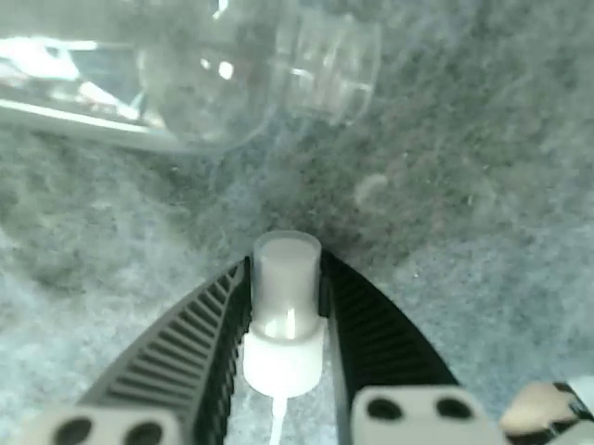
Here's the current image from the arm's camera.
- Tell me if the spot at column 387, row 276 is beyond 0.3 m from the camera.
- No.
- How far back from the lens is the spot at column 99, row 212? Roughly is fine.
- Around 0.12 m.
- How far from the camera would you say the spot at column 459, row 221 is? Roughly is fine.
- Around 0.12 m.
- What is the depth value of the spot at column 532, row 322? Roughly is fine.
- Around 0.13 m.
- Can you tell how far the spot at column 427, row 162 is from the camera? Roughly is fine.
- Around 0.11 m.
